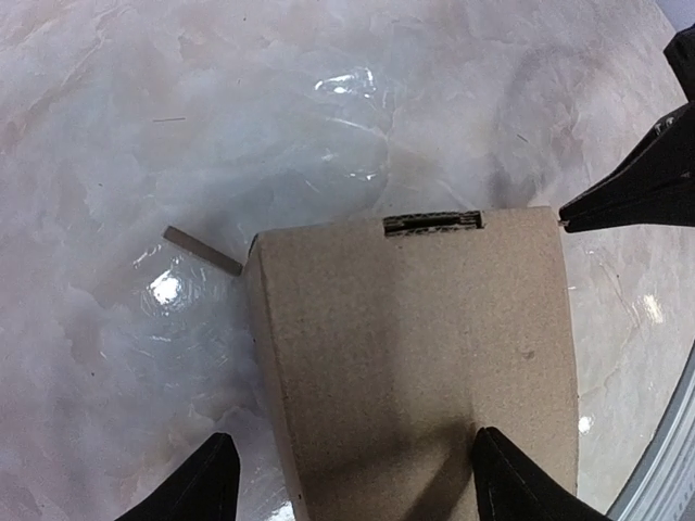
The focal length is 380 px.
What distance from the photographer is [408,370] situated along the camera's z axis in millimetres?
90

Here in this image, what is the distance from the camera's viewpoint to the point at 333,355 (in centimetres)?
8.5

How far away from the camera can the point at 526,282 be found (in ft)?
0.336

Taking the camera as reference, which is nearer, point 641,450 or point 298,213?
point 298,213

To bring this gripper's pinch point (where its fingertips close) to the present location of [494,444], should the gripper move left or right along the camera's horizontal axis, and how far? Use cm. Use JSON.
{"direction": "right", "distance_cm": 3.4}

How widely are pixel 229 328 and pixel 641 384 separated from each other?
25.0cm

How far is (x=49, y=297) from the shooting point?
0.361ft

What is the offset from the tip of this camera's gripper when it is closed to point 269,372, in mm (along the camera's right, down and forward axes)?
(-22, -21, 2)

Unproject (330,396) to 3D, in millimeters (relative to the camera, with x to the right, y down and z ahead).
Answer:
(-4, 31, 84)

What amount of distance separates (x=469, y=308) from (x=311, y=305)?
0.136ft

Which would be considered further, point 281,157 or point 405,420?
point 281,157

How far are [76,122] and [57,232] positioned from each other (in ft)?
0.147

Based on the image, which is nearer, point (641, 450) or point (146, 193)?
point (146, 193)

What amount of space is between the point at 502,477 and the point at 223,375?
0.096m

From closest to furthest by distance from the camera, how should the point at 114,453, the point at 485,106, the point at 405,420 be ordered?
the point at 405,420 → the point at 114,453 → the point at 485,106

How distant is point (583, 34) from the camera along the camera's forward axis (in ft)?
0.706

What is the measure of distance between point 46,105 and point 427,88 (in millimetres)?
169

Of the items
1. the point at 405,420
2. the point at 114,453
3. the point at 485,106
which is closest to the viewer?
the point at 405,420

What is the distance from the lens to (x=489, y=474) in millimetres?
80

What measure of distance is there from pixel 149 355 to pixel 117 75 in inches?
4.40

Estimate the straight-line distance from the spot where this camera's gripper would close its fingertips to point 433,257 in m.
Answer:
0.055

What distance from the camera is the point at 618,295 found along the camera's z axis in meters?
0.190

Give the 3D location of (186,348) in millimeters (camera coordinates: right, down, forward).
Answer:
(-57, 31, 124)

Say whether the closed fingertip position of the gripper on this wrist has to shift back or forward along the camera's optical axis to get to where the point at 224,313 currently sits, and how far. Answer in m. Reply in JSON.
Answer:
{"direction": "forward", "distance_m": 0.035}

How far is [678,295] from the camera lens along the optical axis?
0.215 meters

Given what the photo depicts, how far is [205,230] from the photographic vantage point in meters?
0.130

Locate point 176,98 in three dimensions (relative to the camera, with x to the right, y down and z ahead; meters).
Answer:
(-0.067, -0.064, 0.131)
